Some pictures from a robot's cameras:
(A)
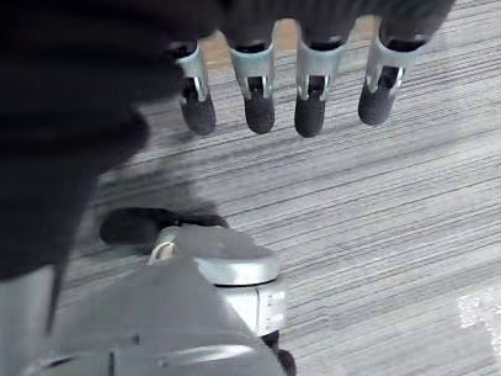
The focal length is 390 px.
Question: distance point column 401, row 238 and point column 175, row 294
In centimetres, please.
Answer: Approximately 45 cm.

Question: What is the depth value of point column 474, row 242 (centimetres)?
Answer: Approximately 63 cm.

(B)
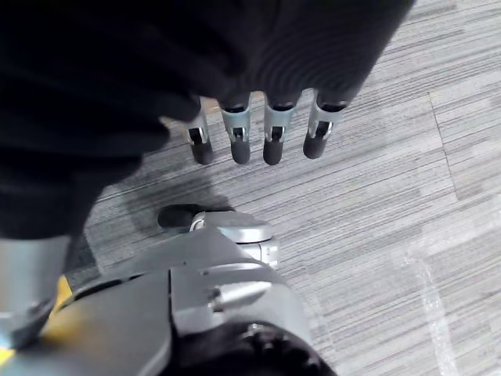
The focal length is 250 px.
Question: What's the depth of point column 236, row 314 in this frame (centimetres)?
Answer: Approximately 11 cm.

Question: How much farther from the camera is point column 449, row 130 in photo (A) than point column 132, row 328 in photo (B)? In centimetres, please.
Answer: 51 cm.

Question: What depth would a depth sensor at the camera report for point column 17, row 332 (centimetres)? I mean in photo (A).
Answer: Approximately 9 cm.

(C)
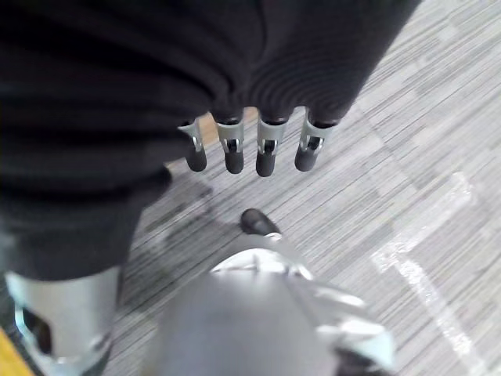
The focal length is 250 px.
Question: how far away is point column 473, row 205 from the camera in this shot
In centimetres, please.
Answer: Approximately 65 cm.

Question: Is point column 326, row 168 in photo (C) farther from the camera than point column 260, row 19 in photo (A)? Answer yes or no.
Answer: Yes.

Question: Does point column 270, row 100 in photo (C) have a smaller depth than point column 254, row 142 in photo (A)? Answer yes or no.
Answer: Yes.

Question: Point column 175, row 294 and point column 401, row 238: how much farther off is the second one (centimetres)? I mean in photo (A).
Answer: Approximately 35 cm.

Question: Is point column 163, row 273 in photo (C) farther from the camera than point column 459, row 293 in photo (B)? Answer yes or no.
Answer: No.

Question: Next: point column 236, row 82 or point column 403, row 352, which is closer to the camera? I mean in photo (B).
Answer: Point column 236, row 82.

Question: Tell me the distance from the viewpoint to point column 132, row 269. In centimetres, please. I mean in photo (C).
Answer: Approximately 52 cm.

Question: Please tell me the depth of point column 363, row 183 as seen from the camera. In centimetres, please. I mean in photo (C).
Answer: Approximately 63 cm.

